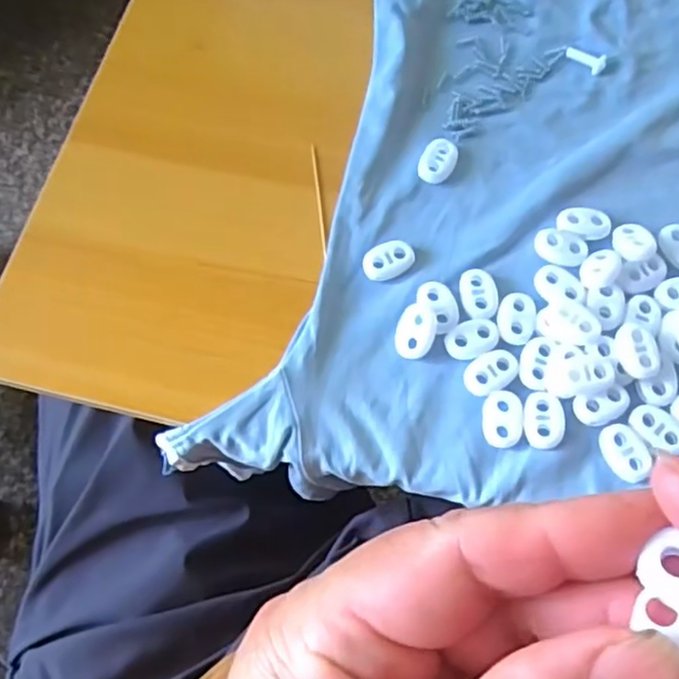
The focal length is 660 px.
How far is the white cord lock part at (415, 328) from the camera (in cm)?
26.8
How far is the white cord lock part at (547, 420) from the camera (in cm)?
25.3
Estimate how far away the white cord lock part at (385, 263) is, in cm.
28.0
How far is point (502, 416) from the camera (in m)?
0.25
